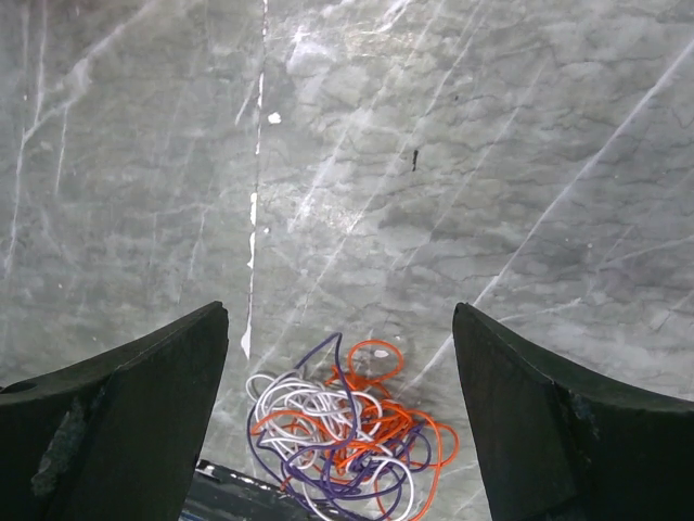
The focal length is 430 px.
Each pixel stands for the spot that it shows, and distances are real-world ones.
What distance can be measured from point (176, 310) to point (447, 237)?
18.2cm

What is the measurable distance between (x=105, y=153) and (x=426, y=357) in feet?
0.738

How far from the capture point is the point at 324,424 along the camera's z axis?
0.236 metres

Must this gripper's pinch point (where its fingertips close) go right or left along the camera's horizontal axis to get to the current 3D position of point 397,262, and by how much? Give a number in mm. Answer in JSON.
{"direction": "right", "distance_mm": 28}

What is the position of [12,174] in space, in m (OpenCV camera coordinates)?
(-0.227, -0.056, 0.279)

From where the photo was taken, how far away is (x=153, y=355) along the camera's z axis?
0.311 ft

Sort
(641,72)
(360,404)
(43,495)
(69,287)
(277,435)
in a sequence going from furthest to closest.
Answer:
(69,287) > (277,435) > (360,404) > (641,72) > (43,495)

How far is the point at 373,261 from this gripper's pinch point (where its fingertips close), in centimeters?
8.4

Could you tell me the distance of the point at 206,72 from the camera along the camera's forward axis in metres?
0.220

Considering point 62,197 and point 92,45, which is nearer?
point 92,45

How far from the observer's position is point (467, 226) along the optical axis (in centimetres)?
21.1

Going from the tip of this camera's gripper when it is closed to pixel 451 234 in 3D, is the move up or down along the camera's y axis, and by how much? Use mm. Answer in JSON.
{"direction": "up", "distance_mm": 30}

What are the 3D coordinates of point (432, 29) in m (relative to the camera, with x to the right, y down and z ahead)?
(0.034, -0.101, 0.187)

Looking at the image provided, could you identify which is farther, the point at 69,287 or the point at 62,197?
the point at 69,287

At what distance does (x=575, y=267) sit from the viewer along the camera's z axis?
20.4cm

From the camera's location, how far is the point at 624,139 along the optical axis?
0.181 m

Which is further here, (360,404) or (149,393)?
(360,404)

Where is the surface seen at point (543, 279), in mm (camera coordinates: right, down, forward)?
(93, 10, 210)

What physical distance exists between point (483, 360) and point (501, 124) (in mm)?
122

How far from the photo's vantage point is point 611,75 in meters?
0.175

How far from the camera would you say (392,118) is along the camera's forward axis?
20.4cm

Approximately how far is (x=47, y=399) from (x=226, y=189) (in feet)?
0.615

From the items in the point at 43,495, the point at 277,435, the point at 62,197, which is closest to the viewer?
the point at 43,495

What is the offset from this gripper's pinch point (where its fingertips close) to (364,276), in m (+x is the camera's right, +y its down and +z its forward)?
(0.010, -0.009, 0.085)

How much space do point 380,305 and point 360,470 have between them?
0.300 feet

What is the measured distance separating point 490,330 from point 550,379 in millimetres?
31

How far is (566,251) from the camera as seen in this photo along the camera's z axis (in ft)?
0.664
